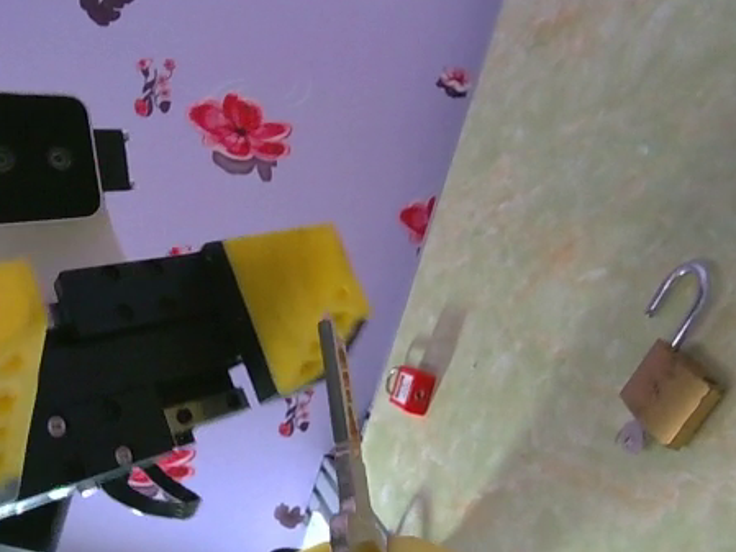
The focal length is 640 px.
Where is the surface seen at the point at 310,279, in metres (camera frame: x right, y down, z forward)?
(-0.018, 0.001, 0.202)

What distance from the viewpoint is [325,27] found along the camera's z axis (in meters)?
0.76

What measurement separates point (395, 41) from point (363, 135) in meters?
0.12

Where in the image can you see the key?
(343, 418)

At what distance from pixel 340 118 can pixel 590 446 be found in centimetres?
51.9

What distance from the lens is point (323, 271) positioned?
204 millimetres

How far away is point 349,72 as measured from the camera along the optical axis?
77.7 centimetres

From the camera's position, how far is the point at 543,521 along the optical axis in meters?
0.40

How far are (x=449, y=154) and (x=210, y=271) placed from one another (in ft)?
2.15

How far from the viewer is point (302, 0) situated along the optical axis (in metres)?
0.75

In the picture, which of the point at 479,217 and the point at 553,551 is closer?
the point at 553,551

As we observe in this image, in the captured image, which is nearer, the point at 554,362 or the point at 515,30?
the point at 554,362

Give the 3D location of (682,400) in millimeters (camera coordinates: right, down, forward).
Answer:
(157, 62, 315)

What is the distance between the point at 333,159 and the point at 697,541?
58.5 centimetres

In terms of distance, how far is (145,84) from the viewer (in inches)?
27.90

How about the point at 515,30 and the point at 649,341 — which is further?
the point at 515,30

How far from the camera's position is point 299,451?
79.4cm

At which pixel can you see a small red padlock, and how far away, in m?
(407,387), 0.600 m

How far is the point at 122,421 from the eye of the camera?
0.19 meters

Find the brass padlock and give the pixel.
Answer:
(671,393)
